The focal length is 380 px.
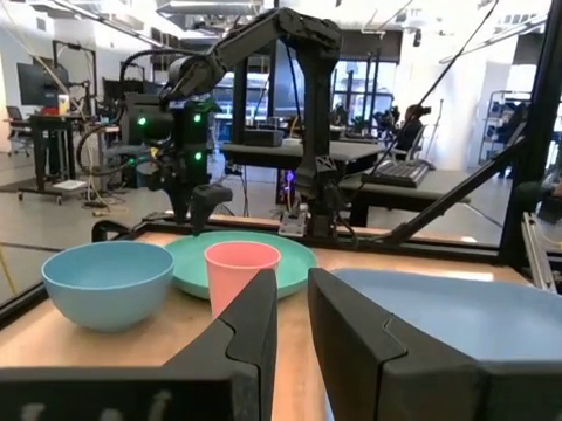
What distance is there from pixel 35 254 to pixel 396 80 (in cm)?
426.0

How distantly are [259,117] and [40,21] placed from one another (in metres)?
5.028

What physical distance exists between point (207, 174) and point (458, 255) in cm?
50.2

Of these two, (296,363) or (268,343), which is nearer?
(268,343)

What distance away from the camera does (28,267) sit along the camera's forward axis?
2.348 metres

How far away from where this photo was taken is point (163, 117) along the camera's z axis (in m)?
0.547

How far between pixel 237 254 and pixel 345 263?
0.299 meters

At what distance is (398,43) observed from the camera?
15.326 feet

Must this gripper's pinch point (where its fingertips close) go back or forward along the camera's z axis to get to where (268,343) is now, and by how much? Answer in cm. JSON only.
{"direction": "back", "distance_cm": 4.0}

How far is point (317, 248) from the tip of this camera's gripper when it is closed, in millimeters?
649

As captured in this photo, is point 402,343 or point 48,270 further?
point 48,270

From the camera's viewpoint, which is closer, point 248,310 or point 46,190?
point 248,310

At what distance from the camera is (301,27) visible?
2.054 feet

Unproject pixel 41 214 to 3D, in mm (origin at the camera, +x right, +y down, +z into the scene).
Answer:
(-2260, 39, 3399)

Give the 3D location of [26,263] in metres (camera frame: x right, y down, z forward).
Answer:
(-1.704, 0.357, 2.396)

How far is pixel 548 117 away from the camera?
27.24 inches

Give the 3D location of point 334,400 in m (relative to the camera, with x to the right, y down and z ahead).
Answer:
(0.012, 0.042, 0.084)

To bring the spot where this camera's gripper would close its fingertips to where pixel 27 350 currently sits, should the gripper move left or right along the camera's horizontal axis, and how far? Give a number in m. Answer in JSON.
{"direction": "left", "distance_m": 0.272}

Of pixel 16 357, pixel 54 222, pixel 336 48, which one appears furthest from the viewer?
pixel 54 222

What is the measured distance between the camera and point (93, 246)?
1.616 ft

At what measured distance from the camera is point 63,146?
13.039 feet

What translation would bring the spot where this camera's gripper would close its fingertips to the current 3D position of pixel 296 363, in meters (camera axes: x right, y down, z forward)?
(0.014, 0.144, 0.298)

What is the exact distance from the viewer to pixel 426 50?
463.6 cm

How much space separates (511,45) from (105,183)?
15.860 ft

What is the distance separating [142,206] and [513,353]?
3.746 m

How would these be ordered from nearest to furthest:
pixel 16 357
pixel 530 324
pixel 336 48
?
1. pixel 16 357
2. pixel 530 324
3. pixel 336 48

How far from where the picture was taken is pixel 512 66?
14.872ft
